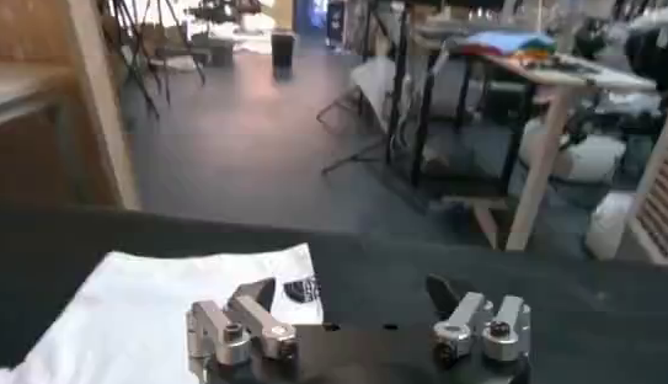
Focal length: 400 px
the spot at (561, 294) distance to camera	34.2 cm.
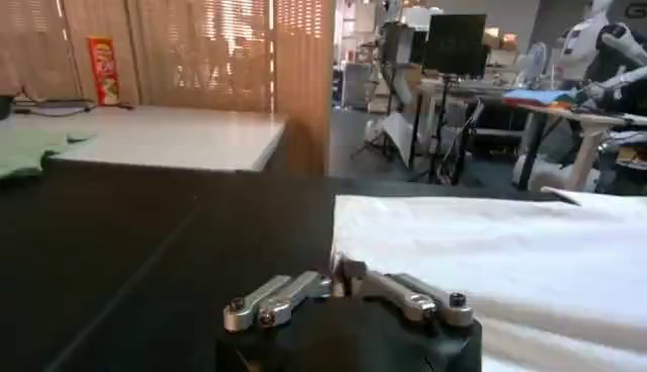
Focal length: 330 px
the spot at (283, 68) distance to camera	110.3 cm.
